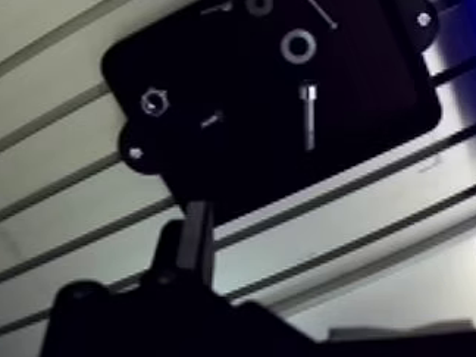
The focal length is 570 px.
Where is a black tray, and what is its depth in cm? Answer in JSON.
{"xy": [368, 88], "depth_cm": 38.9}
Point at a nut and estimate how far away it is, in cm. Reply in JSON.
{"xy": [156, 103], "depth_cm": 38.4}
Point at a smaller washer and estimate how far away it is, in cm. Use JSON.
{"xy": [259, 5], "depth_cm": 36.4}
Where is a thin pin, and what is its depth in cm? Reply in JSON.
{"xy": [321, 12], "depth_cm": 36.5}
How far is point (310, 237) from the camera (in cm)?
43.8
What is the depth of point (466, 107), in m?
0.40
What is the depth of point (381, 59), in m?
0.38
